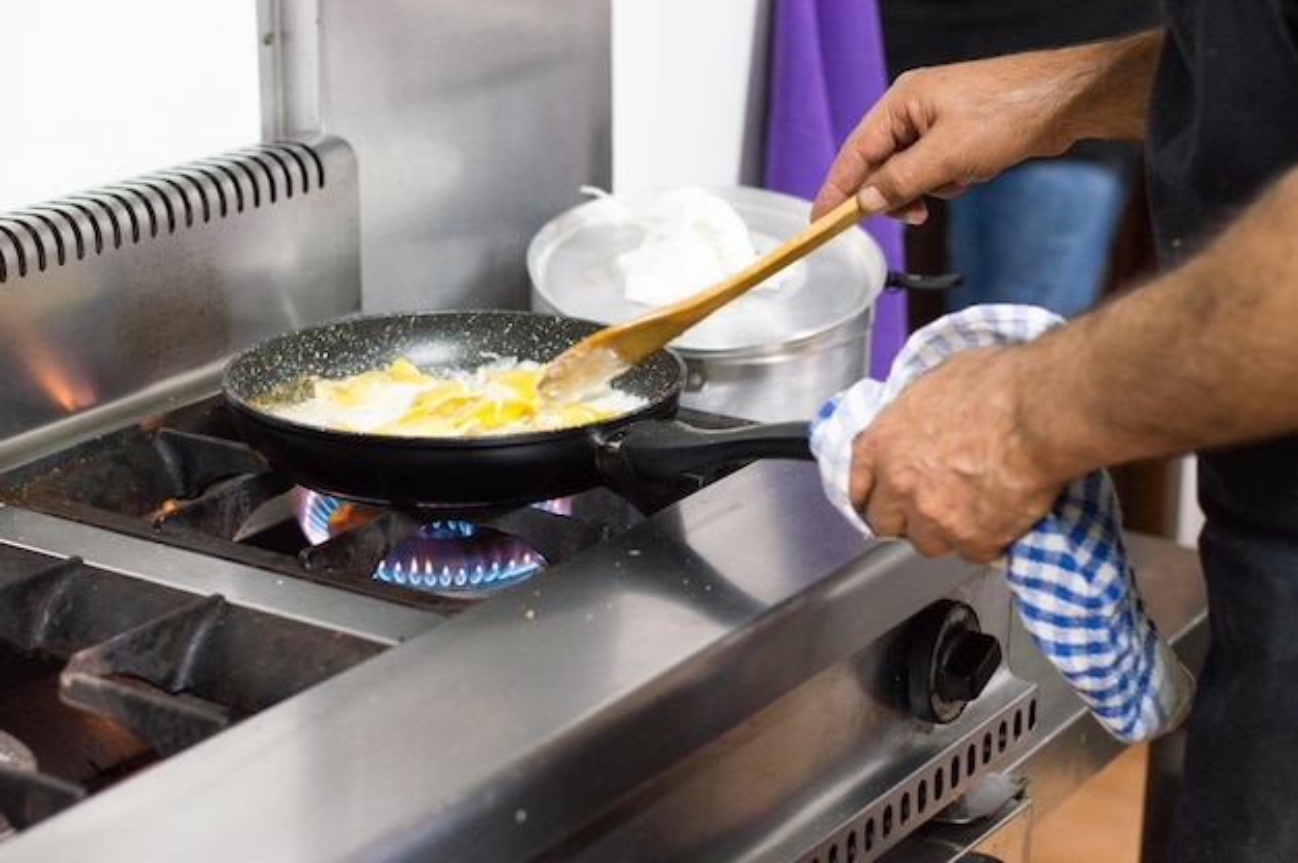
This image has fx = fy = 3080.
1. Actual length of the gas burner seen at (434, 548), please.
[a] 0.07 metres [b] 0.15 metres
b
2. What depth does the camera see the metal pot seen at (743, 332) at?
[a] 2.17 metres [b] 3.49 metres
a
